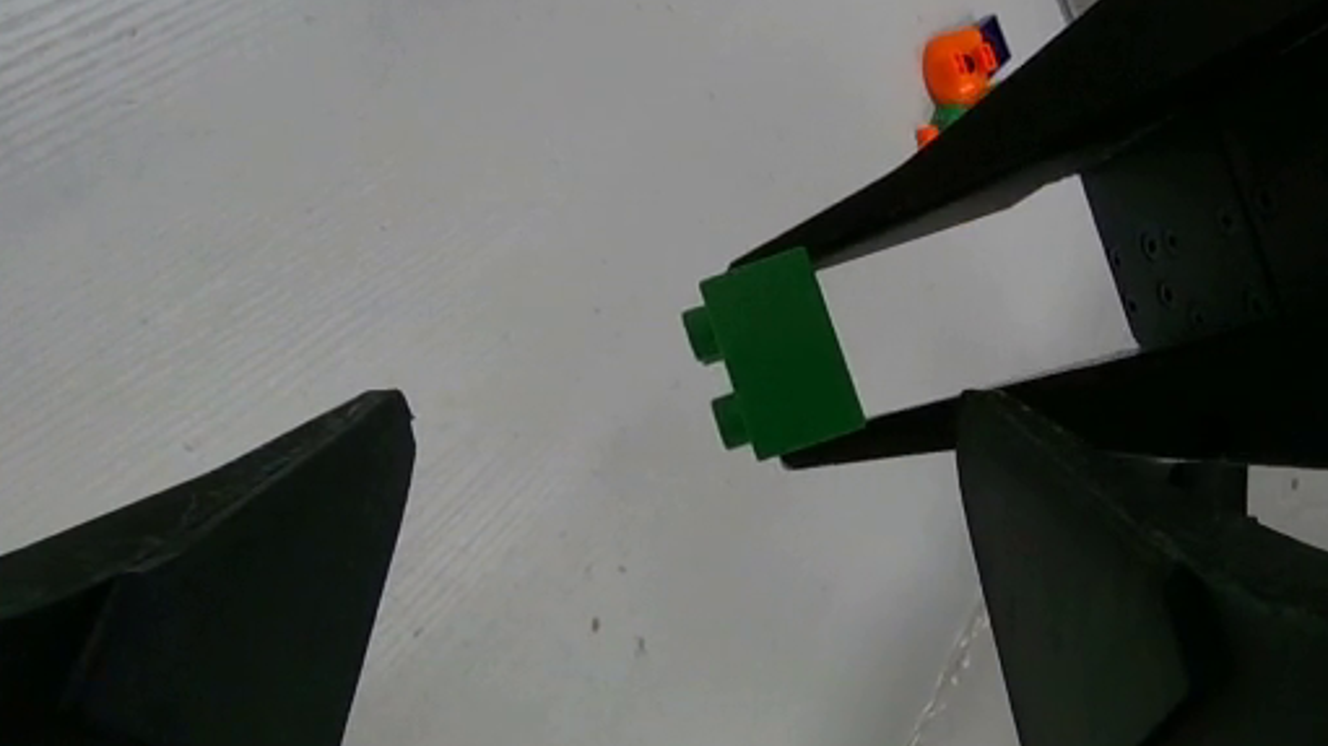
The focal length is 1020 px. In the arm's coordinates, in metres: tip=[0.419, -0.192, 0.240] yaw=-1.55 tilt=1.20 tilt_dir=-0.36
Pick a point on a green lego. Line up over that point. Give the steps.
Green lego: pixel (765, 326)
Spot straight below the gripper: (197, 441)
Offset right in the image ≈ 0.021 m
Offset up in the image ≈ 0.015 m
Image right, in the arm's axes = (cos(yaw), sin(yaw)) = (cos(-1.55), sin(-1.55)) = (0.021, -1.000)
Image up, in the arm's axes = (-sin(yaw), cos(yaw)) = (1.000, 0.021)
Move = offset right * image right + offset up * image up = 0.021 * (0.021, -1.000) + 0.015 * (1.000, 0.021) = (0.015, -0.021) m
Goal = tip + move = (0.419, -0.192) + (0.015, -0.021) = (0.434, -0.213) m
Distance to move = sqrt(0.015^2 + (-0.021)^2) = 0.026 m
Lined up to begin with (within 0.02 m)? 0.026 >= 0.02, so no
